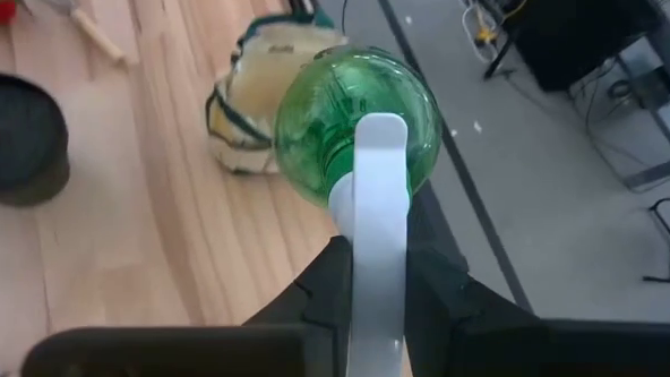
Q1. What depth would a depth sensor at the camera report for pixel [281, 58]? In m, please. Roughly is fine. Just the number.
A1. 0.4

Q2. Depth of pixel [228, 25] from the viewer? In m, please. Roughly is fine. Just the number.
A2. 0.6

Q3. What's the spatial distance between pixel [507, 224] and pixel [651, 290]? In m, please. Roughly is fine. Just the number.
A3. 1.0

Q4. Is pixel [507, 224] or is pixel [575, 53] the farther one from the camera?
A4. pixel [575, 53]

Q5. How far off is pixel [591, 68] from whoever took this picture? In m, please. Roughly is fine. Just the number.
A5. 2.0

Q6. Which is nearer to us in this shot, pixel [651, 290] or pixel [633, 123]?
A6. pixel [651, 290]

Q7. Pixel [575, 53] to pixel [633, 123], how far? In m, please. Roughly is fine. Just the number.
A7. 0.8

